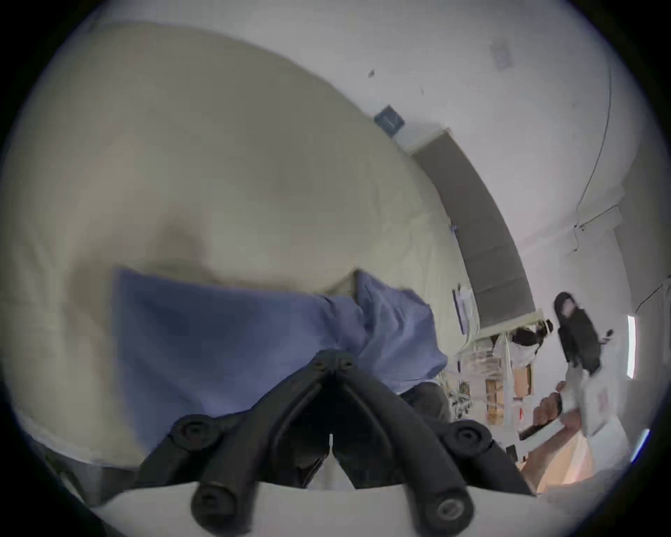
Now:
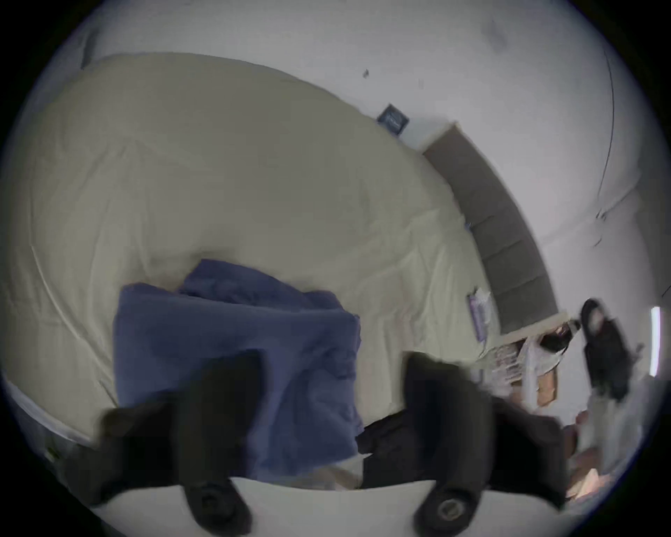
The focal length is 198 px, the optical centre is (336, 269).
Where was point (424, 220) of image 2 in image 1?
[419, 222]
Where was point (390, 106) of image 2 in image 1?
[388, 107]
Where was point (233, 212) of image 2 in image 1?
[281, 208]
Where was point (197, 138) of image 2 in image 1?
[233, 125]
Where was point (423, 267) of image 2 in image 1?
[420, 265]
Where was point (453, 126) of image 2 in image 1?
[445, 132]
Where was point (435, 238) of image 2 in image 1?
[428, 239]
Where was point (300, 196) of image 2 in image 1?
[331, 196]
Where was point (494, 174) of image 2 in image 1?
[481, 182]
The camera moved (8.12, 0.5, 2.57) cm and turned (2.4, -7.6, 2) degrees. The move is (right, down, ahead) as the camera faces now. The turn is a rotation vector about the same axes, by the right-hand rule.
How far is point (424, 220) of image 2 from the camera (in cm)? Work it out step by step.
Match in image 1: (419, 222)
Lens distortion: too large to triangulate
Depth by eye ≈ 51.0 cm
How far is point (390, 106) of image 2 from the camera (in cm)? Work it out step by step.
Match in image 1: (388, 107)
Lens distortion: too large to triangulate
Depth by eye ≈ 81.8 cm
